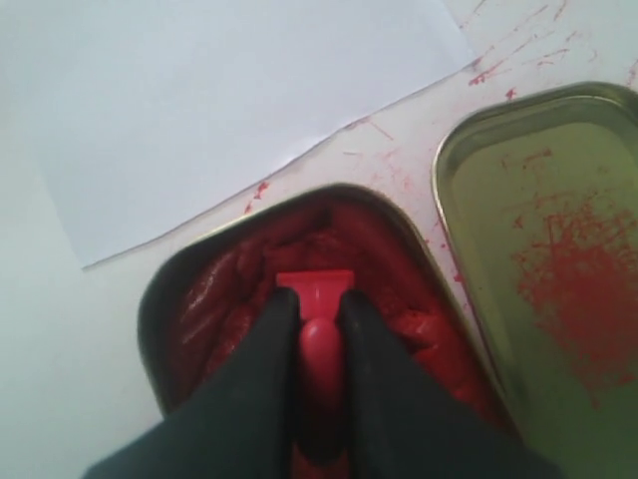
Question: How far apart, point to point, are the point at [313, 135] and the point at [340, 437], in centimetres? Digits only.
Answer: 10.3

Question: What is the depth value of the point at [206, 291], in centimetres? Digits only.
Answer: 13.6

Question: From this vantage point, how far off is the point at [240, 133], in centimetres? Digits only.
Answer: 17.2

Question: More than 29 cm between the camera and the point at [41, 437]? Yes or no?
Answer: No

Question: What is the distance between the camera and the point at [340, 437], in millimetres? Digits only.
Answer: 101

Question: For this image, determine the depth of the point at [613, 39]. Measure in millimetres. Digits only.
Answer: 182

